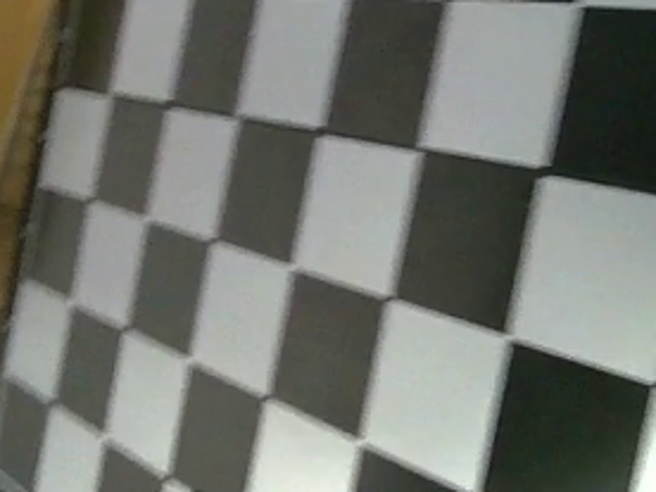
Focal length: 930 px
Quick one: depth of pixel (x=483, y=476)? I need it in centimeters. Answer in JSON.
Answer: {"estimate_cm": 18}
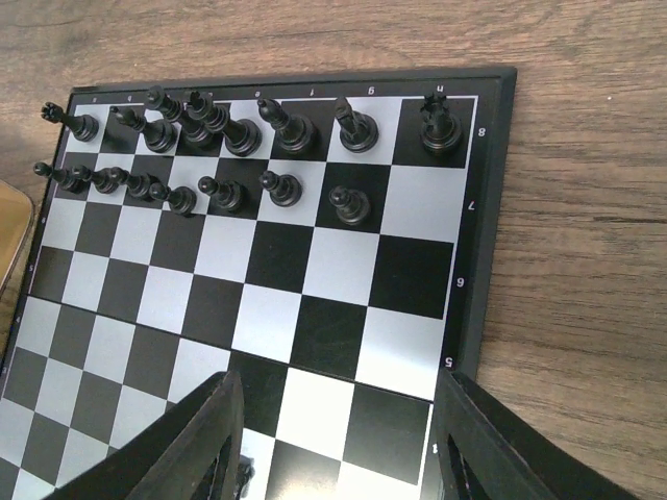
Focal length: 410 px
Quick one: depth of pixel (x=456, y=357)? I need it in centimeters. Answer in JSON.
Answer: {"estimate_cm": 16}
